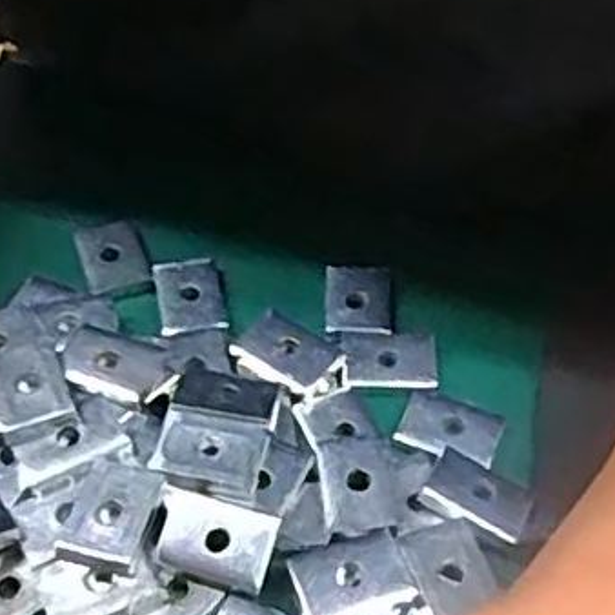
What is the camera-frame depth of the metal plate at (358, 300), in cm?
31.4
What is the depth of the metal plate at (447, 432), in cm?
28.4
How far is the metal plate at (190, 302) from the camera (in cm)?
31.2
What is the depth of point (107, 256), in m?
0.321
